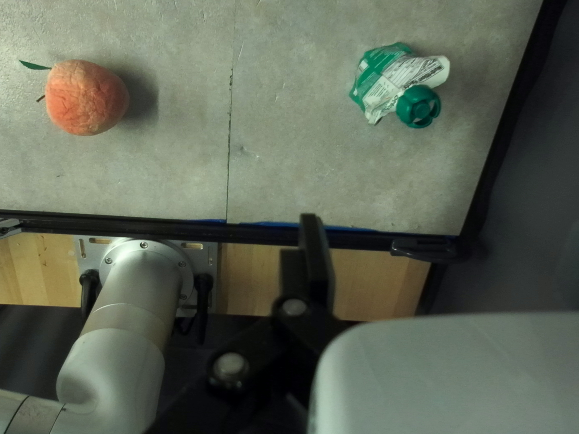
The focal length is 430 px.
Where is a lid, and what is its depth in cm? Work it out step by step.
Location: (418, 106)
Endpoints: (403, 93), (432, 119)
Size in the image = sqrt((432 - 403)^2 + (119 - 93)^2) = 39 px
Physical size: about 3.2 cm
Depth = focal length * physical size / size in the image = 430 * 3.2 / 39 = 35.3 cm
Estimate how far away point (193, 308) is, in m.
0.610
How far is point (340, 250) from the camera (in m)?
0.574
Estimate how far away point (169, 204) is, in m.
0.539
